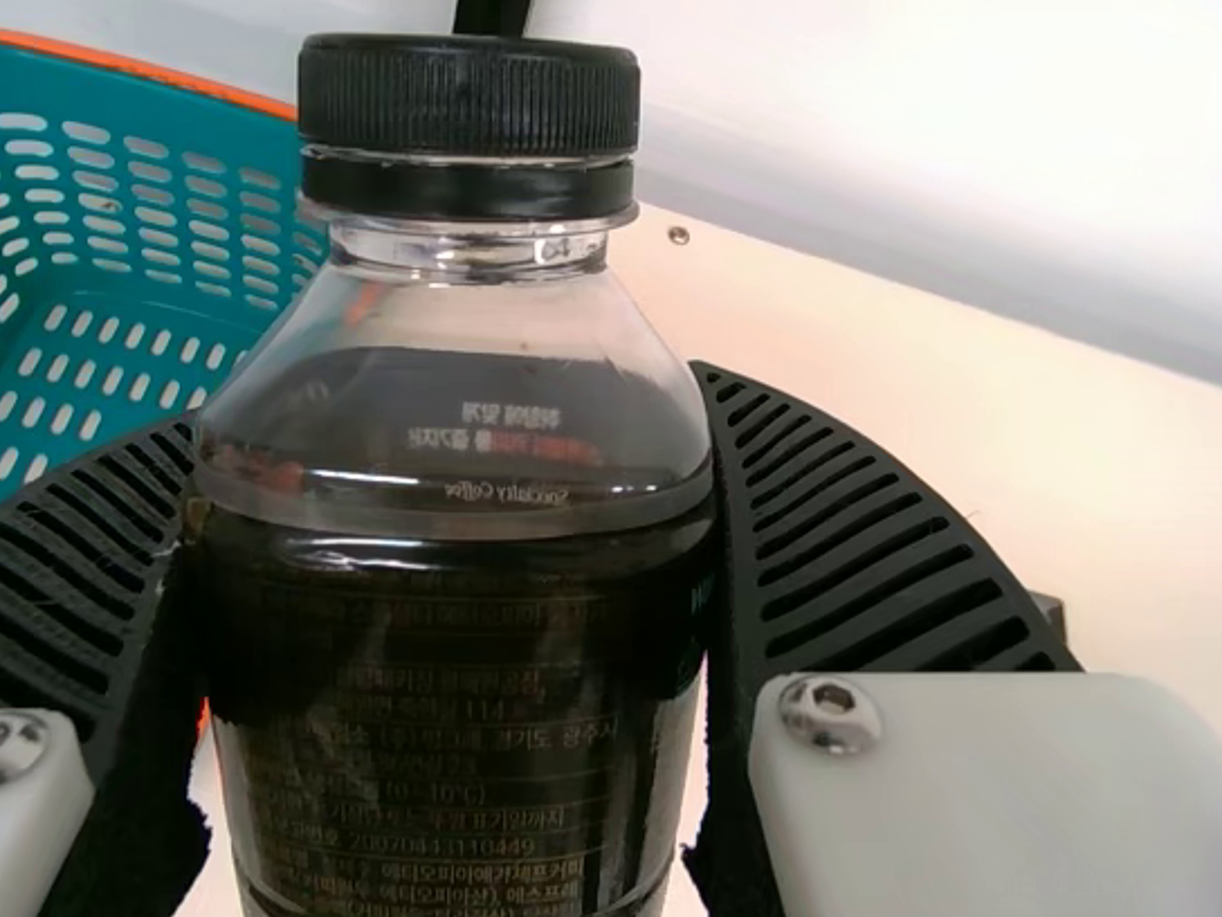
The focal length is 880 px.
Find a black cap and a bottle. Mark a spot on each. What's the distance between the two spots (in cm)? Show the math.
Black cap: at (425, 100), depth: about 8.7 cm
Bottle: at (443, 565), depth: about 8.3 cm
Offset across the image: about 4.5 cm
Depth offset = 8.7 - 8.3 = 0.4 cm
Total distance = sqrt(offset across the image^2 + depth offset^2) = sqrt(4.5^2 + 0.4^2) = 4.5 cm
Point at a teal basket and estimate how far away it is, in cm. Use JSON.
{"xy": [59, 241], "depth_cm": 55.6}
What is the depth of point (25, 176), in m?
0.514
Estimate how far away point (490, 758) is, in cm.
8.8
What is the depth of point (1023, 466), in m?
0.536
